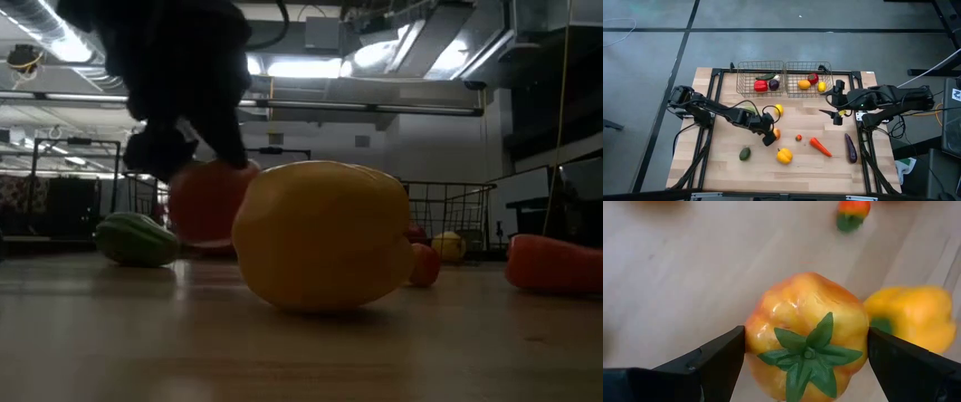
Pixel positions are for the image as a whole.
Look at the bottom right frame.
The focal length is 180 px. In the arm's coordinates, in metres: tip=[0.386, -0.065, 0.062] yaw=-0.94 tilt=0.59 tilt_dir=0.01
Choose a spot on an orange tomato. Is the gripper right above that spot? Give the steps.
Orange tomato: at (805, 333)
Going straight down, the gripper lands at: (800, 334)
Gap right in the picture ≈ -0.007 m (measured parallel to the ground, though from here the point appears right of the landing spot)
Gap up in the picture ≈ 0.002 m
Picture right, in the arm's axes = (cos(yaw), sin(yaw)) = (cos(-0.94), sin(-0.94)) = (0.590, -0.808)
Picture up, in the arm's axes = (-sin(yaw), cos(yaw)) = (0.808, 0.590)
Move = gap right × picture right + gap up × picture up = -0.007 × (0.590, -0.808) + 0.002 × (0.808, 0.590) = (-0.003, 0.007) m
New position = tip + move = (0.386, -0.065) + (-0.003, 0.007) = (0.383, -0.058) m
Distance to move = √((-0.003)² + 0.007²) = 0.008 m
Lined up (within 0.02 m)? 0.008 < 0.02, so yes
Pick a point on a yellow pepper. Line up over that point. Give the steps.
Yellow pepper: at (916, 315)
Going straight down, the gripper lands at: (800, 334)
Gap right in the picture ≈ 0.103 m
Gap up in the picture ≈ 0.013 m
Picture right, in the arm's axes = (cos(yaw), sin(yaw)) = (cos(-0.94), sin(-0.94)) = (0.590, -0.808)
Picture up, in the arm's axes = (-sin(yaw), cos(yaw)) = (0.808, 0.590)
Move = gap right × picture right + gap up × picture up = 0.103 × (0.590, -0.808) + 0.013 × (0.808, 0.590) = (0.071, -0.076) m
New position = tip + move = (0.386, -0.065) + (0.071, -0.076) = (0.457, -0.141) m
Distance to move = √(0.071² + (-0.076)²) = 0.104 m
Lined up before moving (within 0.02 m)? 0.104 ≥ 0.02, so no
